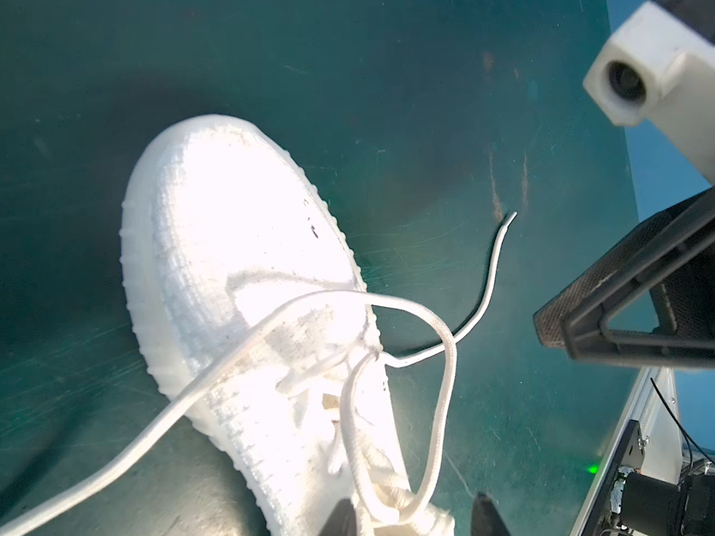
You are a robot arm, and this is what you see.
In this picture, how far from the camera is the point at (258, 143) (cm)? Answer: Looks like 14.8 cm.
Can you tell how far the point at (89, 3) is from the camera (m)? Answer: Its depth is about 0.152 m.
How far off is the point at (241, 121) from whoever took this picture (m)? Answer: 0.147 m.
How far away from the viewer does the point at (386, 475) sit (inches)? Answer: Around 5.6 in.
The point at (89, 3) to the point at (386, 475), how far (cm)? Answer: Roughly 19.3 cm in a straight line.
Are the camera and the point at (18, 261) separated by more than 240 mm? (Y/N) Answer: N
